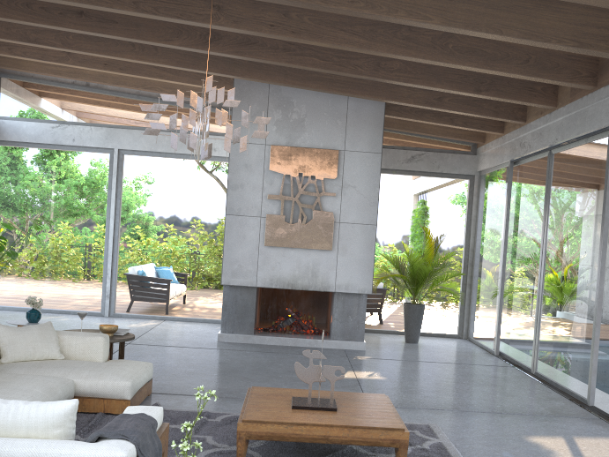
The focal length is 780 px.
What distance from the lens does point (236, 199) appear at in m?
10.5

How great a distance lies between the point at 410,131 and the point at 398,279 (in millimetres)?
2309

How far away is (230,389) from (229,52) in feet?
12.3

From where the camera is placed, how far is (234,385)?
752 centimetres

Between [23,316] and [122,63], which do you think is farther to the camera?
[23,316]

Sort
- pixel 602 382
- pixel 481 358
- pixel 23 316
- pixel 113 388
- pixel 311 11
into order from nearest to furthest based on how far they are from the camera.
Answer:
1. pixel 113 388
2. pixel 311 11
3. pixel 602 382
4. pixel 481 358
5. pixel 23 316

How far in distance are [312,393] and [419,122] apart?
6394 mm

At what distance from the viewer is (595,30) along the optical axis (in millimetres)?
6470

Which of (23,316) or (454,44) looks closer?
(454,44)

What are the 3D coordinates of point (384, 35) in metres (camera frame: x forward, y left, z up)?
(7.63, -0.78, 1.85)

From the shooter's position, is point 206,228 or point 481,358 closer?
point 481,358

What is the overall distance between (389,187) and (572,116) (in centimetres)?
467

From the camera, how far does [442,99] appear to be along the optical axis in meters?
9.99

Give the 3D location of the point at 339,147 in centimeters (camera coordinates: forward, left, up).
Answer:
(1058, -48, 108)

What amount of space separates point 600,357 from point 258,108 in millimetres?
6425

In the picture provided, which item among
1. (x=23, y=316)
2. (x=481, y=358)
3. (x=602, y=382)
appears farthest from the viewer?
(x=23, y=316)

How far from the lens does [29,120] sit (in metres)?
12.6

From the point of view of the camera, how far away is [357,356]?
32.5 ft

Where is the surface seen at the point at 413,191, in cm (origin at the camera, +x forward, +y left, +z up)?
(1274, -178, 59)

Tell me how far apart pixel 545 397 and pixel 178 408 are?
3.83m

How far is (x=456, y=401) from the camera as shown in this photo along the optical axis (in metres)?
7.39

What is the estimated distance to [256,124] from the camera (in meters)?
10.6

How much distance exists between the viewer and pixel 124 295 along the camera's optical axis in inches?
498
